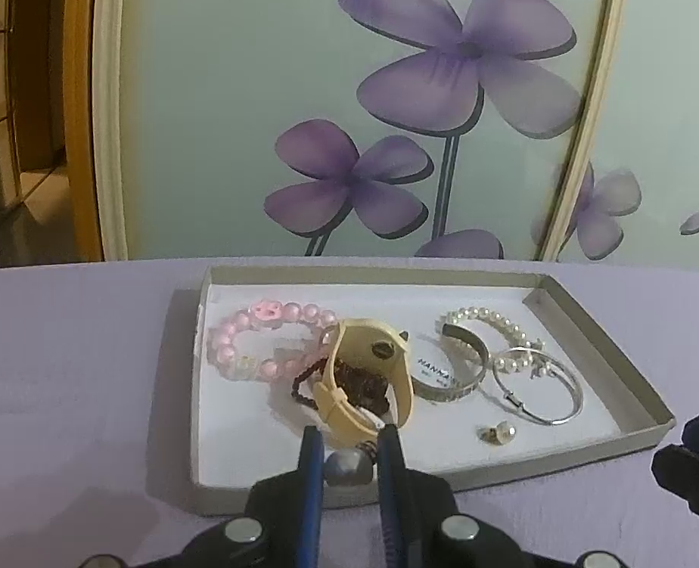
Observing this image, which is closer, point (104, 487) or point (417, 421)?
point (104, 487)

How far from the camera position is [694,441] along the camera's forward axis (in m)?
0.14

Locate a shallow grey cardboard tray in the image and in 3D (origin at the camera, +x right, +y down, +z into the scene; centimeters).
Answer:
[560,376], at (15.7, 6.6, 31.5)

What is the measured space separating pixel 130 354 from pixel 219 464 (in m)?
0.11

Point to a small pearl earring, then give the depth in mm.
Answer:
(497, 432), 248 mm

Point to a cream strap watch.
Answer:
[331, 408]

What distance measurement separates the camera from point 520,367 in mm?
313

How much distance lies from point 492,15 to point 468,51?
0.255ft

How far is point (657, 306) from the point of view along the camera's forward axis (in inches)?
17.63

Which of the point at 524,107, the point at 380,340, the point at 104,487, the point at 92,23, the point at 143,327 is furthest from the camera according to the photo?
the point at 524,107

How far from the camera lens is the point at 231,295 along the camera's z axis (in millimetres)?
332

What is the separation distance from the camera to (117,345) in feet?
0.93

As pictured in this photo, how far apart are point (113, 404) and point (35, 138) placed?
319.6cm

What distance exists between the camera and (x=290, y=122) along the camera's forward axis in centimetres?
66.6

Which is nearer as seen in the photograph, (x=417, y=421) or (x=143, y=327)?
(x=417, y=421)

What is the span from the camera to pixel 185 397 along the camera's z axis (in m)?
0.25

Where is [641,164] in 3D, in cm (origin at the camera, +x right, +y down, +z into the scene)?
(66.8, -29.1, 89.3)

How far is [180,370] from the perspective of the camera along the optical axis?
0.893 feet

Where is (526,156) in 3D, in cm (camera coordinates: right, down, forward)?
(32.2, -23.9, 78.7)

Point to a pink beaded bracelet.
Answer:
(270, 339)

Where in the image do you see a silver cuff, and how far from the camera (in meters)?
(454,363), 0.311 meters

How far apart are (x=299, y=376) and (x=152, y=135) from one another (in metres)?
0.52
